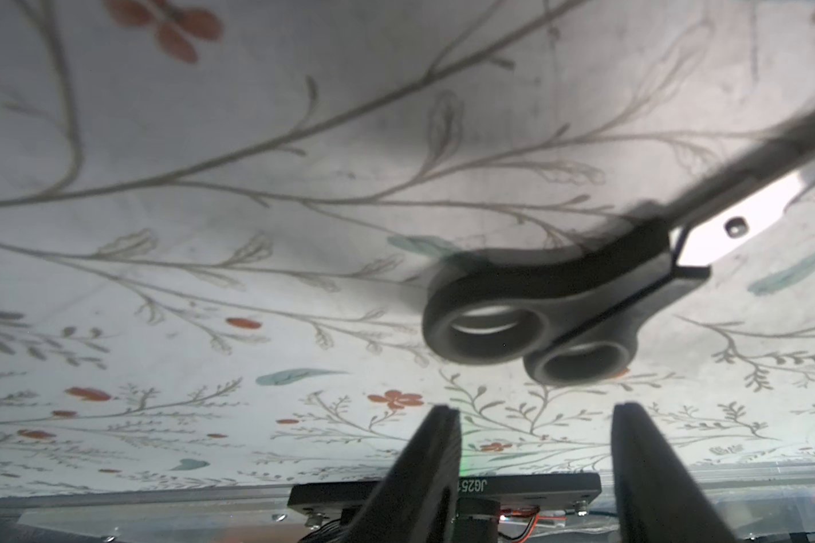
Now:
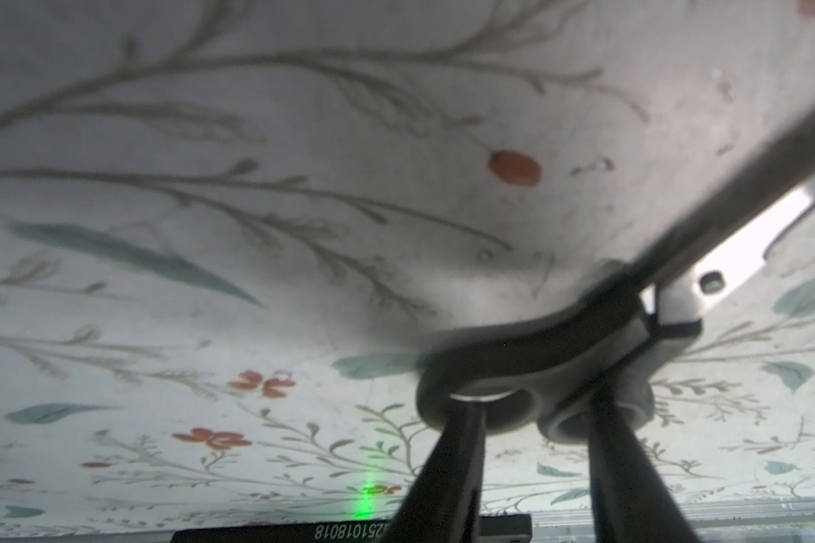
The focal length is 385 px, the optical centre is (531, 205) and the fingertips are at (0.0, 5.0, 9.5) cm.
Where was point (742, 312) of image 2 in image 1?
out of view
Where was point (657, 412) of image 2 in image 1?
[757, 380]
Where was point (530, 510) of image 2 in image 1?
[602, 469]
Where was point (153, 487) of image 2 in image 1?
[314, 442]
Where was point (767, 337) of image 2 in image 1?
out of view
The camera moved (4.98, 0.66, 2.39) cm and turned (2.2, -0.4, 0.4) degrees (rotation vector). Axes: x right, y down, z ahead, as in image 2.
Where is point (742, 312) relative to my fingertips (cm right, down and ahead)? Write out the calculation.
Same point in image 1: out of view, so can't triangulate
Depth by eye ≈ 8.6 cm
Right of the camera ≈ 4.7 cm
Down from the camera ≈ 2.2 cm
From the fingertips = (right, down, depth) - fingertips = (4.7, 2.2, 8.6) - (0.0, 5.0, 9.5) = (4.7, -2.8, -0.9) cm
Between the fingers? no
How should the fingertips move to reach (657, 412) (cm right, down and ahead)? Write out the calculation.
Same point in image 1: (757, 380)
Lens distortion: small
Without the rotation = (757, 380) rotated by (-2.2, 0.4, -0.4) degrees = (766, 397)
Parallax in x = 766 - 657 = 109 px
Pixels from centre = 766 - 531 = 235 px
Depth = (focal length * move right - pixels from centre * move ahead) / parallax = (385 * 4.98 - 235 * 2.39) / 109 = (1917.3 - 561.65) / 109 = 1355.65 / 109 = 12.4 cm
Right of the camera ≈ 4.1 cm
Down from the camera ≈ 6.2 cm
From the fingertips = (right, down, depth) - fingertips = (4.1, 6.2, 12.4) - (0.0, 5.0, 9.5) = (4.1, 1.2, 2.9) cm
Between the fingers? no
